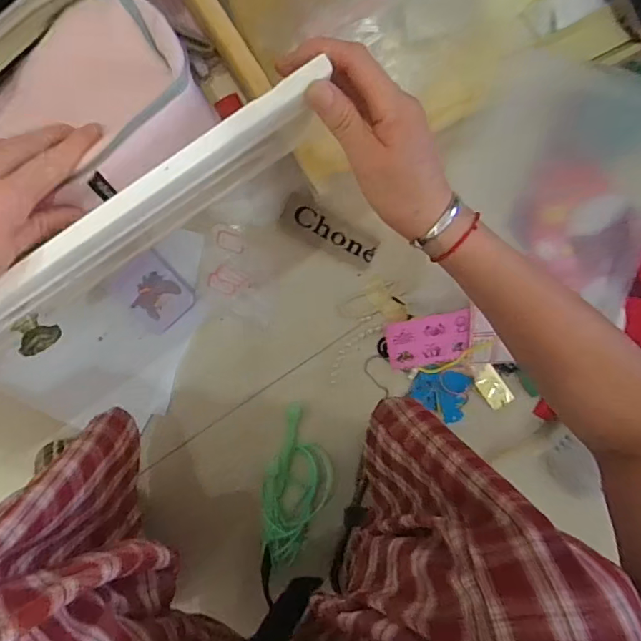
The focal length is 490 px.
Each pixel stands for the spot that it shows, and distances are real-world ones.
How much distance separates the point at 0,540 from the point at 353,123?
324 mm

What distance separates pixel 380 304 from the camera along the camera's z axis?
1.970ft

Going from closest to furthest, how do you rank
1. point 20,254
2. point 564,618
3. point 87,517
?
point 564,618, point 20,254, point 87,517

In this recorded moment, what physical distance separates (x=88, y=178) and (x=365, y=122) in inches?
6.98

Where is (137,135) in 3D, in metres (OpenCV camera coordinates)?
(-0.116, -0.118, 0.313)

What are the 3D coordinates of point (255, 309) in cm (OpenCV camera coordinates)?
(-7.8, -1.3, 58.9)

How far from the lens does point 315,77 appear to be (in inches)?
11.58

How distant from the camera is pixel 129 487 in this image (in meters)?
0.487

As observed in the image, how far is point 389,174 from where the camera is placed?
12.34 inches

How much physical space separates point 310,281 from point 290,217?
78mm

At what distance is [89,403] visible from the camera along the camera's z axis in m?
0.589

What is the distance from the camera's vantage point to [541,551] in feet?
0.795

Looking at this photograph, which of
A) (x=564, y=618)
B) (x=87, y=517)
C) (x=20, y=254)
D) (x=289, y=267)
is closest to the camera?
(x=564, y=618)

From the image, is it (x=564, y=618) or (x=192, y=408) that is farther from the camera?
(x=192, y=408)

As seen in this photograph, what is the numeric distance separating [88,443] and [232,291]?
24.1 cm

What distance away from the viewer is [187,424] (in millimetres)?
617

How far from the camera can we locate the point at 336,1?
1.518 feet

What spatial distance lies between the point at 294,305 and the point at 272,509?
0.809 feet

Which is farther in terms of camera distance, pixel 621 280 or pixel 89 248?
pixel 621 280

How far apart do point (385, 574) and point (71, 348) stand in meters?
0.442

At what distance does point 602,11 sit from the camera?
526 mm

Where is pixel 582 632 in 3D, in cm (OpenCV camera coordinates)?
(11.3, 13.4, 21.1)
